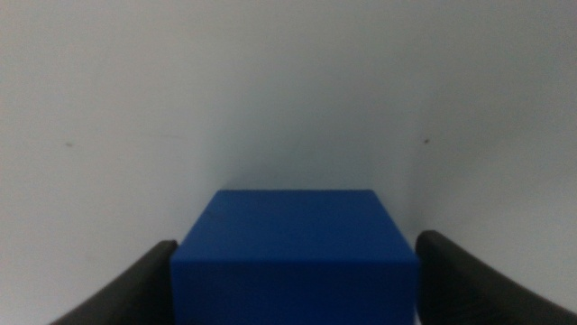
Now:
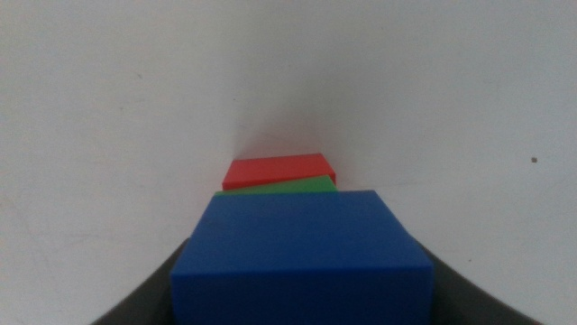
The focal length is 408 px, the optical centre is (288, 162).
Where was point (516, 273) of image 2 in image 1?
out of view
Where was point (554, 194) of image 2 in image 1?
out of view
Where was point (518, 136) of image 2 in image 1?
out of view
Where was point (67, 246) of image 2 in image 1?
out of view
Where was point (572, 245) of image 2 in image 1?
out of view
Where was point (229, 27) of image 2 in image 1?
out of view
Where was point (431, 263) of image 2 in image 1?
on the gripper
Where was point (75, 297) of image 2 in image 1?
out of view
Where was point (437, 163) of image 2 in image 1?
out of view
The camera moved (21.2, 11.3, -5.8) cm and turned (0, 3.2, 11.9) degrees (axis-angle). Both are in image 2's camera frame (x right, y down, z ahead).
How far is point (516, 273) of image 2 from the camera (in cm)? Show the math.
In image 1: out of view, so can't triangulate
Depth ≈ 25.4 cm
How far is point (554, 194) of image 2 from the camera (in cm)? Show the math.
In image 1: out of view, so can't triangulate
Depth ≈ 24.9 cm
